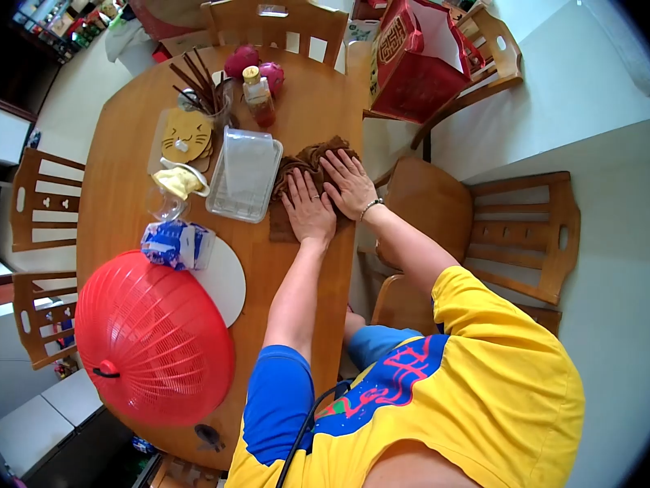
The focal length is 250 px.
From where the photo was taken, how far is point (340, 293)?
22.18 inches

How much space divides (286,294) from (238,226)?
0.25m

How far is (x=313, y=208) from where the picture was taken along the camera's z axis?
1.724 feet

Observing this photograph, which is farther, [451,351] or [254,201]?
[254,201]

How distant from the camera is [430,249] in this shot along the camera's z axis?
39.0cm

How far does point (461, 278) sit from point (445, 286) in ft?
0.09

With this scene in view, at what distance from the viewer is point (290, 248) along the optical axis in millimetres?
548

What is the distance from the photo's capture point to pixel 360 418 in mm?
249

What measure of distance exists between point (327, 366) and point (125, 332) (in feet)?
1.53

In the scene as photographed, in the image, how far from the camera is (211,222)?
540 mm

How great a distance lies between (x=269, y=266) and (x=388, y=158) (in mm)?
1356

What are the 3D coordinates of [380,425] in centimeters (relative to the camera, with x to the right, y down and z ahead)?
(5.9, 18.7, 20.4)

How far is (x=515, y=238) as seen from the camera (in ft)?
2.37

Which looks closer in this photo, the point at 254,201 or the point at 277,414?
the point at 277,414

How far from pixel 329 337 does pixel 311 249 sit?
23.2cm

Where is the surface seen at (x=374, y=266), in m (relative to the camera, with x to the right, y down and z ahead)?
(0.270, 0.119, 1.329)

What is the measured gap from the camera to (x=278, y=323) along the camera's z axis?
1.092ft

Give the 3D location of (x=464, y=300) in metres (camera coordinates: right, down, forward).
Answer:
(0.187, 0.075, 0.290)

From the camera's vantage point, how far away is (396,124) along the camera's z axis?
4.729 ft

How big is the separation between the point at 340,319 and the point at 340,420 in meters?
0.32
